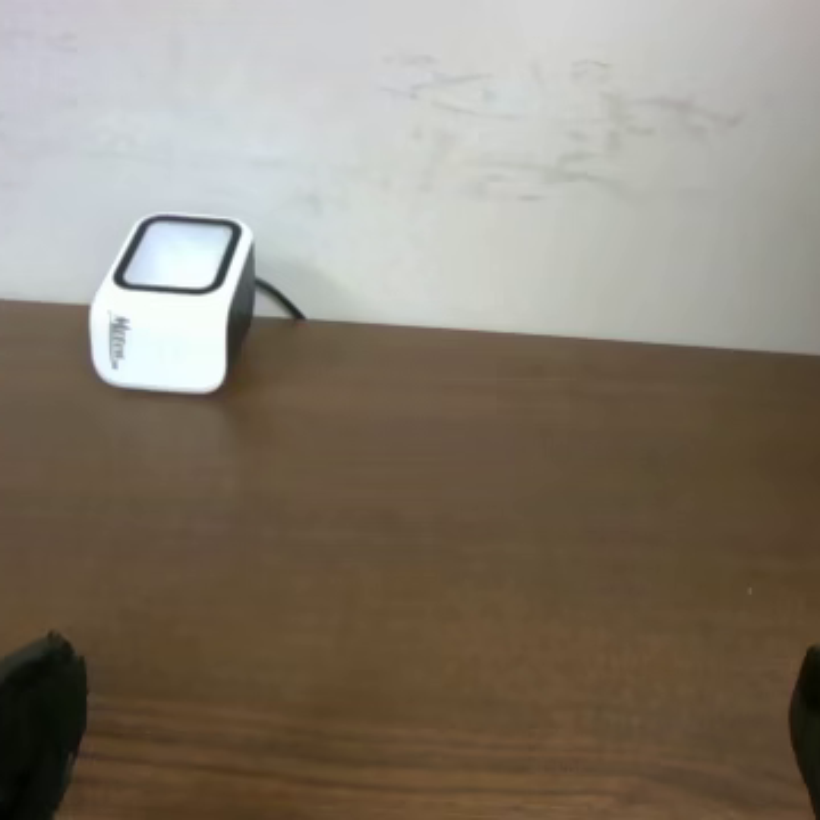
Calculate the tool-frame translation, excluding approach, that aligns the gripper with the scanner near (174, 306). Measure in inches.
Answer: 6.7 to the left; 2.6 down
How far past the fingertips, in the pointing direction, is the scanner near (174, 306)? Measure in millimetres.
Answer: 388
